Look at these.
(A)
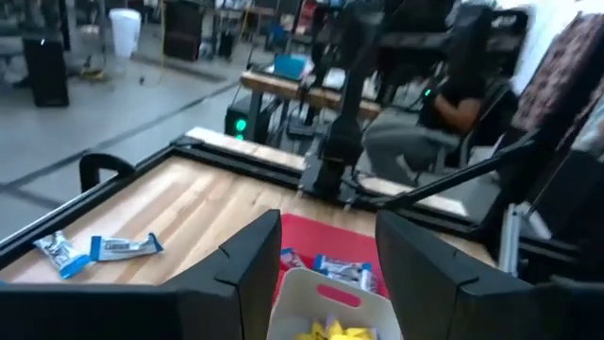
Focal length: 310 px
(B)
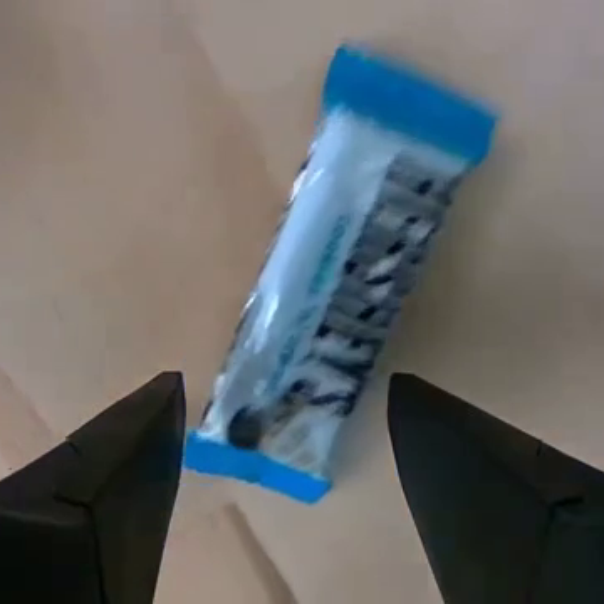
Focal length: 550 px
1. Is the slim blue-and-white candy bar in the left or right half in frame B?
right
